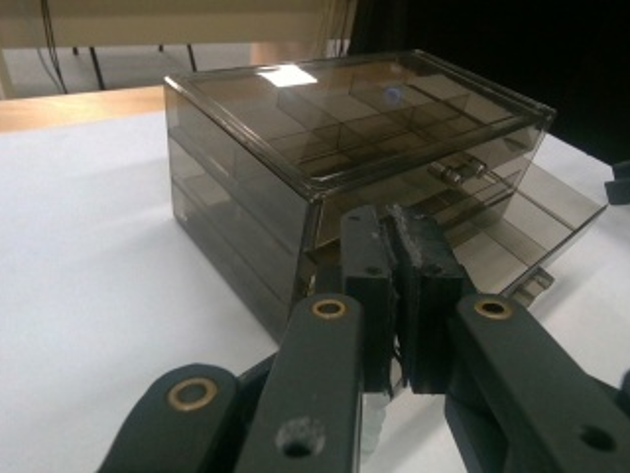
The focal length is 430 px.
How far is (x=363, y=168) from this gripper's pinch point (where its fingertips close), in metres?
0.093

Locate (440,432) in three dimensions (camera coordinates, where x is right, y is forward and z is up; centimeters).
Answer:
(6.4, 21.3, -10.0)

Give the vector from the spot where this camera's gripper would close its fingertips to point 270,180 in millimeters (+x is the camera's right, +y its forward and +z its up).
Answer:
(-36, 79, 27)

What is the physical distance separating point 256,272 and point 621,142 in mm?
1009

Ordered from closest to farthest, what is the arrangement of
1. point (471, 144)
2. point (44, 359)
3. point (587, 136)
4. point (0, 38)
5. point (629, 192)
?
point (44, 359)
point (471, 144)
point (629, 192)
point (587, 136)
point (0, 38)

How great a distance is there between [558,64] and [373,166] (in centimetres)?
102.0

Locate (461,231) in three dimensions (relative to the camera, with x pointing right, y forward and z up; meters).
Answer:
(0.112, 0.319, 0.004)

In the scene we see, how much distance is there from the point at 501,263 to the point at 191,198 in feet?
0.750

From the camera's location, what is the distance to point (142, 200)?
321mm

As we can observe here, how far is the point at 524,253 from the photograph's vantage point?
32.3cm

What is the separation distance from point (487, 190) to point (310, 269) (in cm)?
16.6

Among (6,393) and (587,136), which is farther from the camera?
(587,136)

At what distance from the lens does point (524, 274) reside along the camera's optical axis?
0.721 feet

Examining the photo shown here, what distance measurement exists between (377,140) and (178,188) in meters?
0.136

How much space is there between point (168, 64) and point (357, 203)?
233.0cm

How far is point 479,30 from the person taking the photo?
1.129 m

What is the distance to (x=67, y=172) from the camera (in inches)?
13.18

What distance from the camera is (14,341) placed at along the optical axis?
22.0 cm

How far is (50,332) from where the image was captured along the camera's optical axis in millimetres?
227

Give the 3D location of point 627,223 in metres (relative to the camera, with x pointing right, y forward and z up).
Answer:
(0.313, 0.408, 0.013)

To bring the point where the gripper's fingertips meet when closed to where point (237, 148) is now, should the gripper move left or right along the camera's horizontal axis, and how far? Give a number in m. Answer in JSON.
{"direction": "left", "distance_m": 0.053}

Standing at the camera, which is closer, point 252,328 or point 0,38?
point 252,328

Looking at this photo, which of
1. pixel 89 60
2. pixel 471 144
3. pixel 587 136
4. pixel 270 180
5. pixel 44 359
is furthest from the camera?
pixel 89 60

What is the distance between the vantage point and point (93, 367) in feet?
0.706

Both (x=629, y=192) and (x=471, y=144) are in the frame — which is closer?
(x=471, y=144)

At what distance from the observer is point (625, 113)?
88.3 centimetres

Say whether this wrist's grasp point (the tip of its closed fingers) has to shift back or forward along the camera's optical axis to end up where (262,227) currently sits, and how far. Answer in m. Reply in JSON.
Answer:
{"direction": "forward", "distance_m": 0.099}
